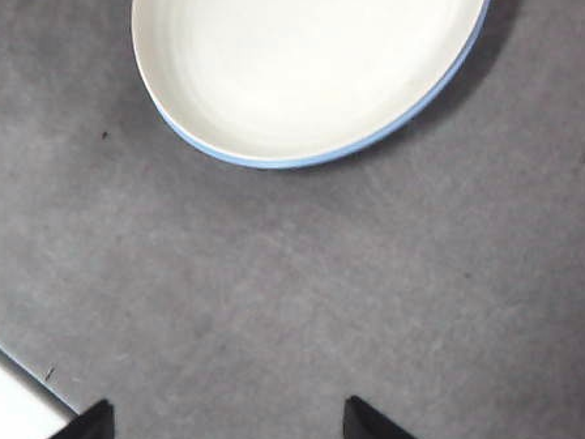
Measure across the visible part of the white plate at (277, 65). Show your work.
Real size ≈ 18.6 cm
Edges: (139, 65), (458, 65)
Size in pixels = 458 - 139 = 319 px
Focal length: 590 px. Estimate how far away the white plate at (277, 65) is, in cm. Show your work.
Depth = focal length × real size / size in pixels = 590 × 18.6 / 319 = 34.4 cm
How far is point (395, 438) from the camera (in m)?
0.102
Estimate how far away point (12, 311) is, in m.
0.384
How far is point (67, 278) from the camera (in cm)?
37.5
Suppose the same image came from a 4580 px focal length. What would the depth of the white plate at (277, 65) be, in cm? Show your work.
Depth = focal length × real size / size in pixels = 4580 × 18.6 / 319 = 267.0 cm
